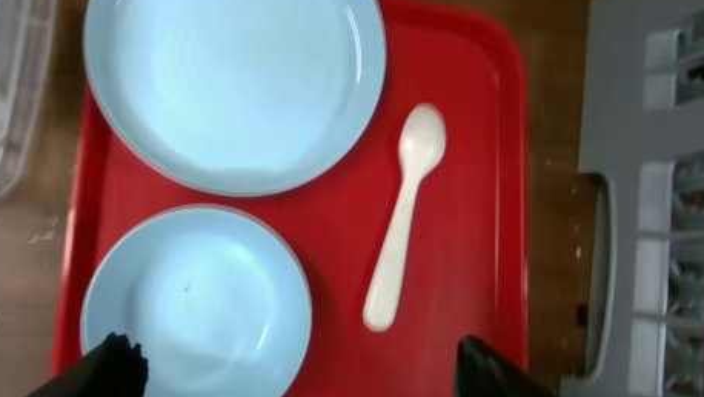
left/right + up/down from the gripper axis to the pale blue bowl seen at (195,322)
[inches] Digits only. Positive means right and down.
[-2.5, 5.4]

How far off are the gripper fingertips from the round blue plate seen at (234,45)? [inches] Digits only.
10.5

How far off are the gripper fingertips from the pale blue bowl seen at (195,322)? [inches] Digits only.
8.8

